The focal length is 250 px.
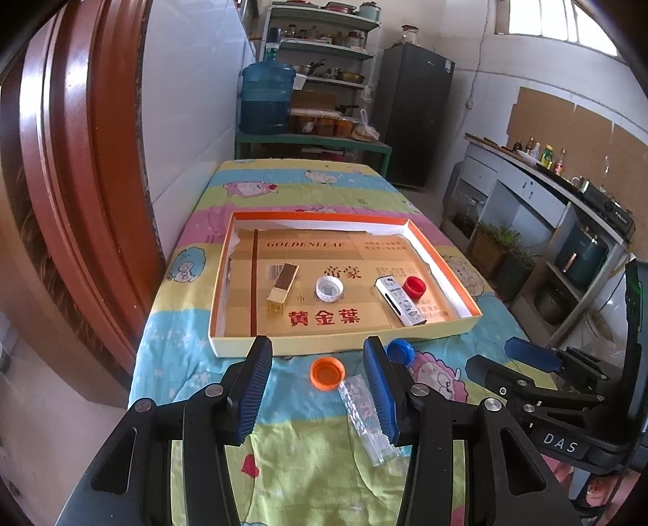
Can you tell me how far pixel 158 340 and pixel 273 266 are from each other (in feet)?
0.541

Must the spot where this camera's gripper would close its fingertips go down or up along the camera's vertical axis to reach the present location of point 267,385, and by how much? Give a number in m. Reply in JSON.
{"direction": "down", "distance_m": 0.059}

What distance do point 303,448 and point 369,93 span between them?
2444 millimetres

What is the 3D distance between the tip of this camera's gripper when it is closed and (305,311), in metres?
0.139

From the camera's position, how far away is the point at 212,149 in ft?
1.892

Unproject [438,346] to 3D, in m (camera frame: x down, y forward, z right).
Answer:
(0.078, 0.251, 0.134)

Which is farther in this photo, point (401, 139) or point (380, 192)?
point (401, 139)

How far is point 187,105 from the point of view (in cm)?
33.2

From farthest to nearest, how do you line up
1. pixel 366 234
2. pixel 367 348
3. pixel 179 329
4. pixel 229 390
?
pixel 366 234 → pixel 179 329 → pixel 367 348 → pixel 229 390

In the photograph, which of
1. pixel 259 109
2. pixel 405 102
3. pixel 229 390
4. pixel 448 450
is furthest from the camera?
pixel 405 102

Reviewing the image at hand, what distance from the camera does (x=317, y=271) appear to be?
315 millimetres

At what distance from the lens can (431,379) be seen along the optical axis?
0.727ft

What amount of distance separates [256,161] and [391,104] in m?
1.748

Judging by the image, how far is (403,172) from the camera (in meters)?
2.205

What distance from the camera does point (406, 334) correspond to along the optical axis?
235 mm

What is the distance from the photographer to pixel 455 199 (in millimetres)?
1534

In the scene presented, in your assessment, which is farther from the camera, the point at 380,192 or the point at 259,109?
the point at 259,109

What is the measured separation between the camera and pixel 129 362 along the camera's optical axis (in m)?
0.331

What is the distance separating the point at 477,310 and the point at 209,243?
379mm

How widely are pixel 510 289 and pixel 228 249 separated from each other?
56.23 inches

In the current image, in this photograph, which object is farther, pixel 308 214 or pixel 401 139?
pixel 401 139

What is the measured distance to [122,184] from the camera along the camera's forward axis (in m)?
0.193

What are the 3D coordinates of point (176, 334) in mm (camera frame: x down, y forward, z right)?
(58, 221, -146)

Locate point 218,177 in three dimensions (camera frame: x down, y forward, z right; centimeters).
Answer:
(-25.8, 57.0, -25.8)

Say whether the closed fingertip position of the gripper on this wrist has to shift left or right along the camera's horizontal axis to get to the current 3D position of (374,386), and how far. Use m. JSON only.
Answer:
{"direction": "right", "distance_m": 0.023}

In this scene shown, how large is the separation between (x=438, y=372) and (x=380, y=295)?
0.118 metres

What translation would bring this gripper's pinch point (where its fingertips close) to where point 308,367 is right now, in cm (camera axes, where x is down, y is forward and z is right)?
(4.8, 9.0, -1.0)
